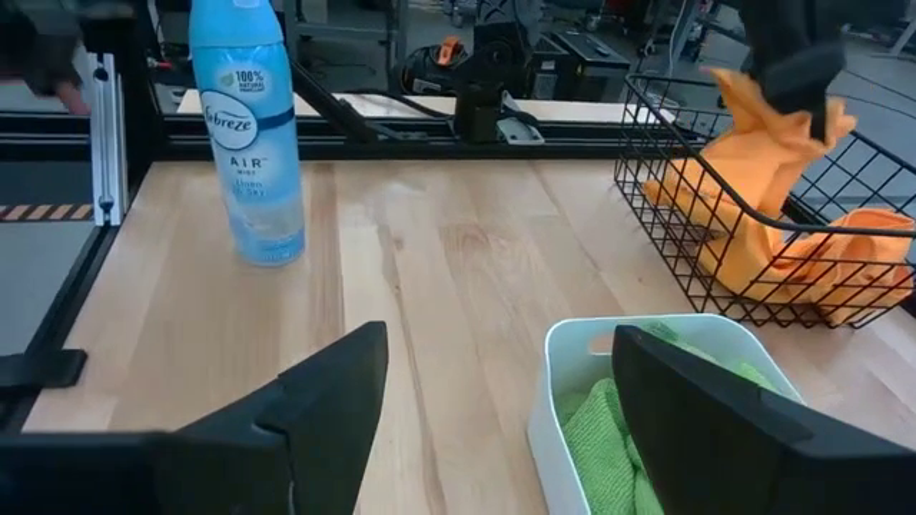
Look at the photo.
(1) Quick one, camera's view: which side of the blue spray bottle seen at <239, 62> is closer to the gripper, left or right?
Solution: right
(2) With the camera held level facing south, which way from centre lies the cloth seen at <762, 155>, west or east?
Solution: west
